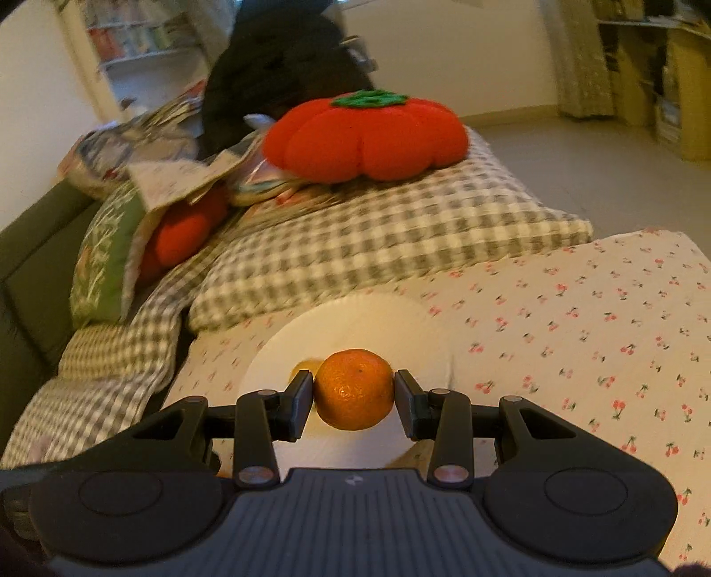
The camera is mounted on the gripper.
Of the pair point x=170, y=556 and point x=221, y=97, the one farther out is point x=221, y=97.
distance from point x=339, y=65 to point x=170, y=556 is roughly 1129 millimetres
Going straight from point x=339, y=180 to point x=513, y=160 covers 1357 millimetres.
